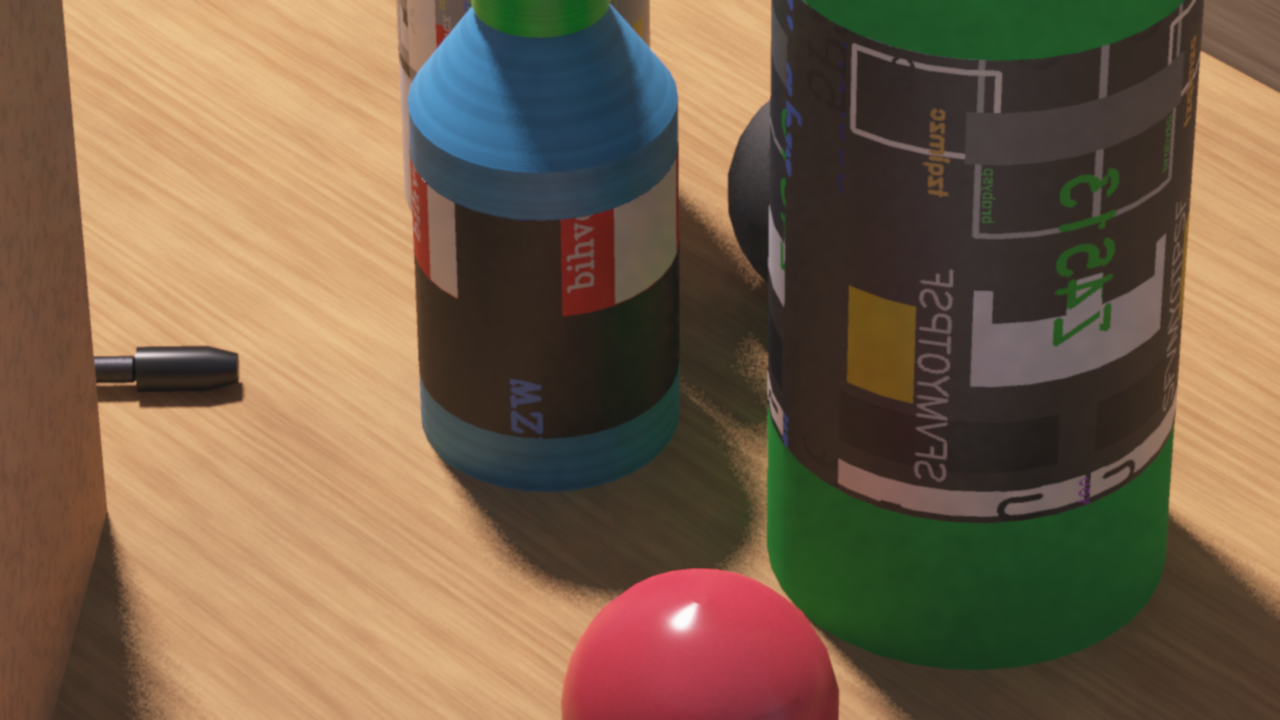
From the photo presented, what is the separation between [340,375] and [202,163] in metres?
0.096

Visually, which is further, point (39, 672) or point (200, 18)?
point (200, 18)

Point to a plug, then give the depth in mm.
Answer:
(171,368), 1164 mm

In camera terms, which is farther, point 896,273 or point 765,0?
point 765,0

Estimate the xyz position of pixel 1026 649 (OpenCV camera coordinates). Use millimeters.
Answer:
(82, 62, 1087)

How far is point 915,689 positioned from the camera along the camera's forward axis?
108.4cm

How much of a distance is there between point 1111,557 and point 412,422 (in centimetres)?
17.3

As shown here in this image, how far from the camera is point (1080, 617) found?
3.569ft

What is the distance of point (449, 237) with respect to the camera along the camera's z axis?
1.109 meters

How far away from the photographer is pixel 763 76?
127.6 cm

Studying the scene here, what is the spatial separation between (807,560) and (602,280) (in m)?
0.076

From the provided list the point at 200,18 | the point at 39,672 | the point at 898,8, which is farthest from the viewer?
the point at 200,18

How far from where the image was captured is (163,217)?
1228mm

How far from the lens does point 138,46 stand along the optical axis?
50.77 inches

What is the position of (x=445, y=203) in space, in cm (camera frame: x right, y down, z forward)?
(-4.2, -3.4, 110.4)

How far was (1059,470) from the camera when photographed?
106.0cm

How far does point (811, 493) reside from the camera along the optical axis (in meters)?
1.083

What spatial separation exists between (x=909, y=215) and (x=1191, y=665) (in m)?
0.132
